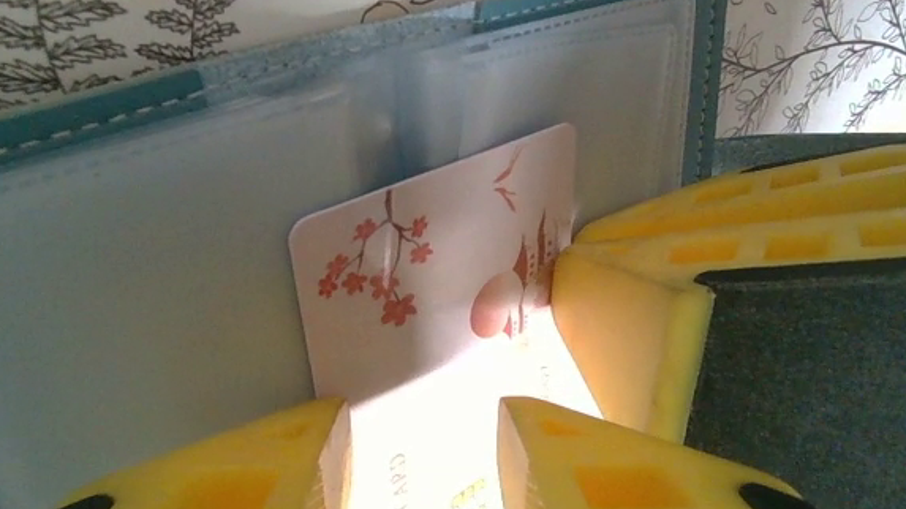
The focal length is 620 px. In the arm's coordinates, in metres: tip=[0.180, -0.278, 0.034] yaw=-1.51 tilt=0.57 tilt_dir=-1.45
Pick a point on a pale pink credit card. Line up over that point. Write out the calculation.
Pale pink credit card: at (424, 275)
Going straight down, the gripper lands at: (382, 376)
Gap right in the picture ≈ 0.009 m
Gap up in the picture ≈ 0.016 m
Picture right, in the arm's axes = (cos(yaw), sin(yaw)) = (cos(-1.51), sin(-1.51)) = (0.061, -0.998)
Picture up, in the arm's axes = (-sin(yaw), cos(yaw)) = (0.998, 0.061)
Move = gap right × picture right + gap up × picture up = 0.009 × (0.061, -0.998) + 0.016 × (0.998, 0.061) = (0.017, -0.008) m
New position = tip + move = (0.180, -0.278) + (0.017, -0.008) = (0.197, -0.286) m
Length of the move = √(0.017² + (-0.008)²) = 0.019 m
Lined up before moving (within 0.02 m)? 0.019 < 0.02, so yes
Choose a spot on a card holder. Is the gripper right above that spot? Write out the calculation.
Card holder: at (100, 296)
Going straight down, the gripper lands at: (382, 376)
Gap right in the picture ≈ -0.037 m
Gap up in the picture ≈ 0.027 m
Picture right, in the arm's axes = (cos(yaw), sin(yaw)) = (cos(-1.51), sin(-1.51)) = (0.061, -0.998)
Picture up, in the arm's axes = (-sin(yaw), cos(yaw)) = (0.998, 0.061)
Move = gap right × picture right + gap up × picture up = -0.037 × (0.061, -0.998) + 0.027 × (0.998, 0.061) = (0.025, 0.039) m
New position = tip + move = (0.180, -0.278) + (0.025, 0.039) = (0.205, -0.239) m
Length of the move = √(0.025² + 0.039²) = 0.046 m
Lined up (within 0.02 m)? 0.046 ≥ 0.02, so no
